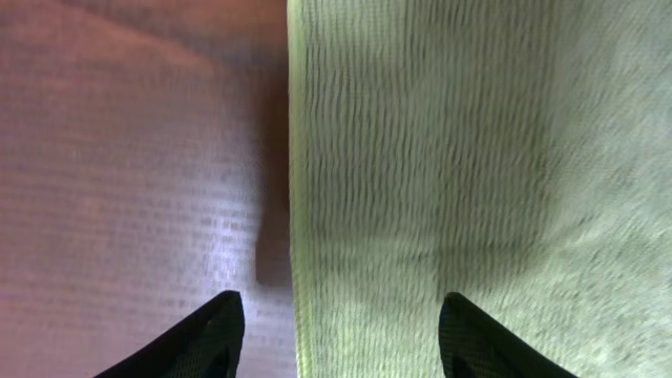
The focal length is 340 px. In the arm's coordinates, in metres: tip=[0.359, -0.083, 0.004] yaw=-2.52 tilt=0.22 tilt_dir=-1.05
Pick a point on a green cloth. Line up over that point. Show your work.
Green cloth: at (481, 108)
Where the gripper would land: (335, 282)
Offset right in the image: about 0.041 m
Offset up in the image: about 0.056 m
Image right, in the arm's axes = (cos(yaw), sin(yaw)) = (cos(-2.52), sin(-2.52)) = (-0.813, -0.582)
Image up, in the arm's axes = (-sin(yaw), cos(yaw)) = (0.582, -0.813)
Move = offset right * image right + offset up * image up = 0.041 * (-0.813, -0.582) + 0.056 * (0.582, -0.813) = (-0.001, -0.069) m
Target = tip + move = (0.359, -0.083) + (-0.001, -0.069) = (0.358, -0.152) m
Length of the move = sqrt((-0.001)^2 + (-0.069)^2) = 0.069 m
Lined up before the move (within 0.02 m)? 0.069 >= 0.02, so no
